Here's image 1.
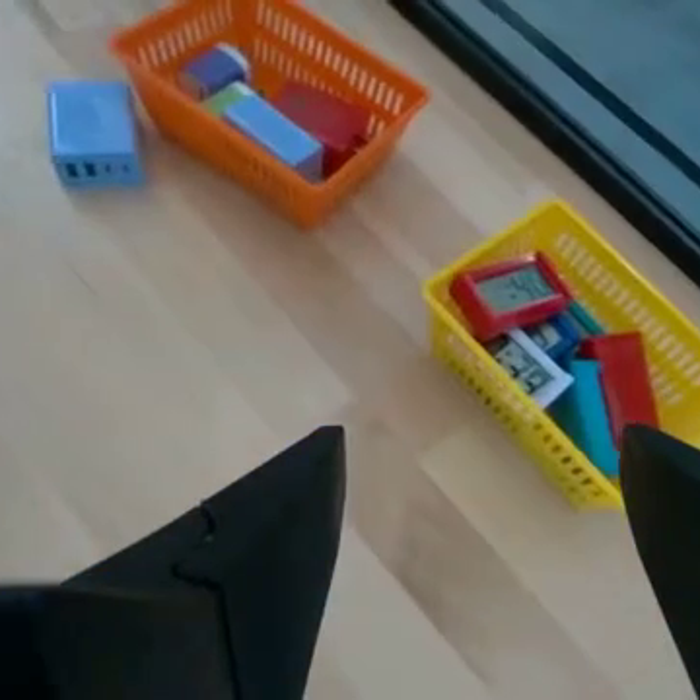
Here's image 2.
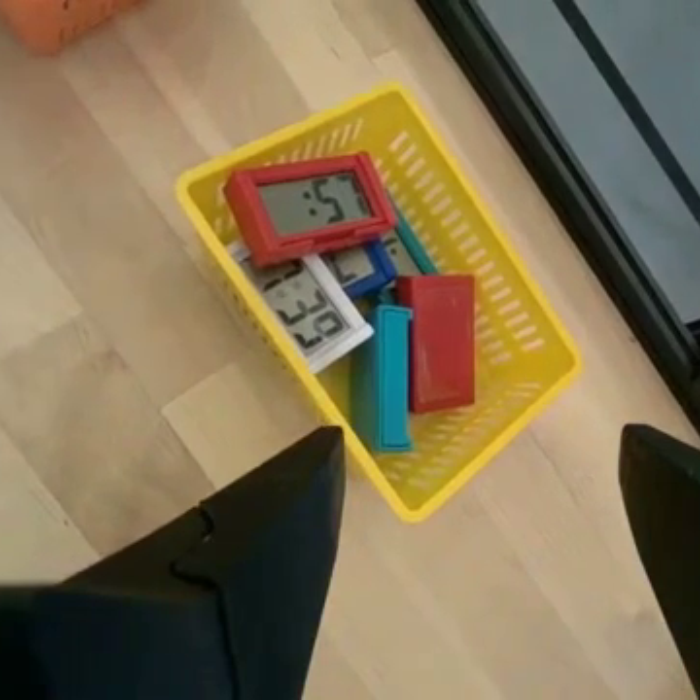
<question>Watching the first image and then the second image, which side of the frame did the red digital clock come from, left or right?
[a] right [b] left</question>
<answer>a</answer>
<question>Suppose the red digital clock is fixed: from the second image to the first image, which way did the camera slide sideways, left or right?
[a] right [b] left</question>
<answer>b</answer>
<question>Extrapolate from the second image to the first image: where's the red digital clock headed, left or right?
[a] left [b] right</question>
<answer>b</answer>
